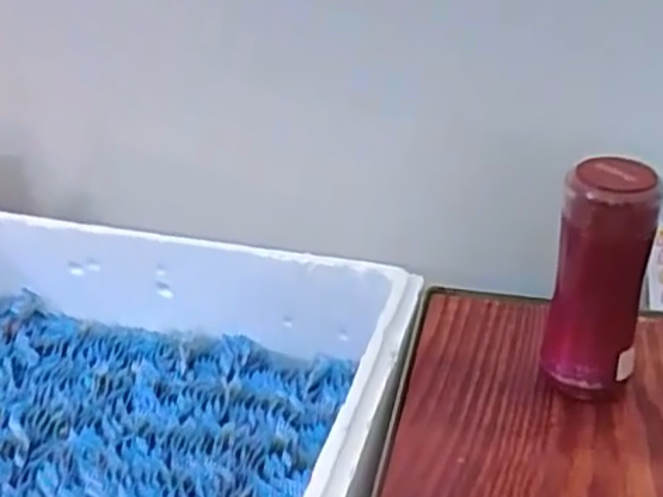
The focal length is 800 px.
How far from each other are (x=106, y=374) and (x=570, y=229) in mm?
498

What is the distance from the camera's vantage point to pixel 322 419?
2.509ft

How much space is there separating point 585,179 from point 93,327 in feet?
1.912

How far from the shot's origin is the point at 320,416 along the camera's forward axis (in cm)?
77.0

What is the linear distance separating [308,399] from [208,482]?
5.56 inches

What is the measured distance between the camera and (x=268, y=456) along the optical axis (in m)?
0.716

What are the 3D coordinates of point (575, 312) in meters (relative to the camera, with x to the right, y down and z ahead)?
(0.192, 0.050, 0.632)

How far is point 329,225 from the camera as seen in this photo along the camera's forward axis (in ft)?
3.693

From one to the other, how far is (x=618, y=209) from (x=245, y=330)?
453mm

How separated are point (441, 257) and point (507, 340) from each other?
49.0cm

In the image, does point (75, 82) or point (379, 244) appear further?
point (379, 244)

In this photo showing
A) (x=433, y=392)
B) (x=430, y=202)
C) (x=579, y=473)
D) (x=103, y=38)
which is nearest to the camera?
(x=579, y=473)

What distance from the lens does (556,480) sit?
567 mm

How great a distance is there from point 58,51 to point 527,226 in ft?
2.296

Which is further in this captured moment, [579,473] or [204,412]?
[204,412]

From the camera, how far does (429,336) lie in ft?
2.343

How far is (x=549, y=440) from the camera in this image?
0.602m

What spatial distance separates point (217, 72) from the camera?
0.715 metres

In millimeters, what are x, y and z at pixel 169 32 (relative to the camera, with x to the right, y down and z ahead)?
(-149, -198, 734)

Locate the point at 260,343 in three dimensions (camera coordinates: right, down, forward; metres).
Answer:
(-0.077, 0.103, 0.867)

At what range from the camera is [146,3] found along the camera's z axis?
0.752 meters

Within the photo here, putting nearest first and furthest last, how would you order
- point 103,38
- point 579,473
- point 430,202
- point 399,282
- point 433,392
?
point 579,473 → point 433,392 → point 399,282 → point 103,38 → point 430,202

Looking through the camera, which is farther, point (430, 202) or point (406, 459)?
point (430, 202)
